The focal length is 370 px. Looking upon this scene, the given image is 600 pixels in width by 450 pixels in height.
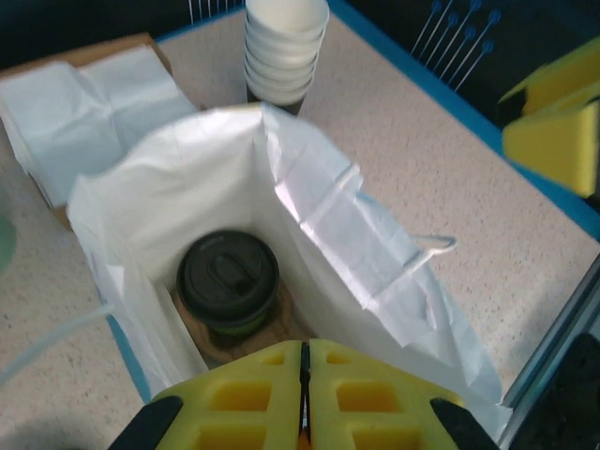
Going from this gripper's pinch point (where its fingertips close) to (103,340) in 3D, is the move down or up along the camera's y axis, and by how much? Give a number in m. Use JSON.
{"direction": "down", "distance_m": 0.089}

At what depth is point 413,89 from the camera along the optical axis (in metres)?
0.64

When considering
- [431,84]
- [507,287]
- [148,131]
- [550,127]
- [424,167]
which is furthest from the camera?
[431,84]

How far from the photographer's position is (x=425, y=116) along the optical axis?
2.005 feet

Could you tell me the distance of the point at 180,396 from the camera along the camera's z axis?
63mm

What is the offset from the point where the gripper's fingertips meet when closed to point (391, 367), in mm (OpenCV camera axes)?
(17, -5, -20)

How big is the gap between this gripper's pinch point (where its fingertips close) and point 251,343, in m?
0.30

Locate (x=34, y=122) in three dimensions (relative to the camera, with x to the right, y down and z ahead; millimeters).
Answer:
(-317, -122, 431)

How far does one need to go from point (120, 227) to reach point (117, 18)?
1.472ft

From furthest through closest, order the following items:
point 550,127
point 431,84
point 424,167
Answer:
point 431,84 > point 424,167 > point 550,127

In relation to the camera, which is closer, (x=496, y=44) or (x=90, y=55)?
(x=90, y=55)

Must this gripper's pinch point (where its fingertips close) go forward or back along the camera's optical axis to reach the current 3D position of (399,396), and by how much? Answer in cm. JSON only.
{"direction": "back", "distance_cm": 2.9}

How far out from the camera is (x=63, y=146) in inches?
16.77

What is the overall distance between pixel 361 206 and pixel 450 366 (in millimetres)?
96

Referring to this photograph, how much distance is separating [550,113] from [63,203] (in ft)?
1.41

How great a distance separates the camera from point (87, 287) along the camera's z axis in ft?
1.33

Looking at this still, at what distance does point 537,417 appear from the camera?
16.68 inches

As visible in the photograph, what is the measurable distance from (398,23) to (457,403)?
0.75 metres

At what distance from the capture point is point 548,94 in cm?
18.8

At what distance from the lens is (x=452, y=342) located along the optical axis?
181 mm

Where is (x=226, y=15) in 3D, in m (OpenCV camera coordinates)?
(-0.130, -0.370, 0.640)

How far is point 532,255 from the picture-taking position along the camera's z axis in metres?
0.53

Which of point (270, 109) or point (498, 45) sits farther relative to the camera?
point (498, 45)

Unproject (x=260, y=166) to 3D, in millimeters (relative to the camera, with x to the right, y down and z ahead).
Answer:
(-29, -42, 264)

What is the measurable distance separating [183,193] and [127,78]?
31.9cm

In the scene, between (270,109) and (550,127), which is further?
(270,109)

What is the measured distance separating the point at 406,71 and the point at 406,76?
0.065 feet
